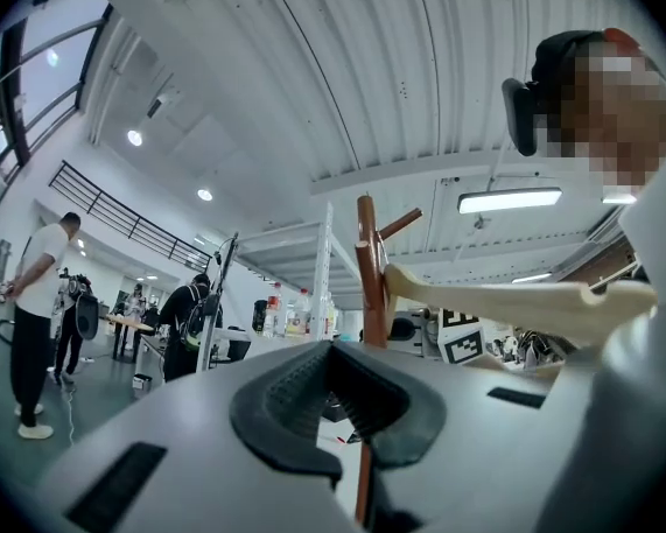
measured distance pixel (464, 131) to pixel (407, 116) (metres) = 0.52
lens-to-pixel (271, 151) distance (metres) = 1.30
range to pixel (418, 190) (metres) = 1.69
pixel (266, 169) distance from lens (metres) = 1.49
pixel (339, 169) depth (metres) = 1.52
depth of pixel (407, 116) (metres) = 1.00
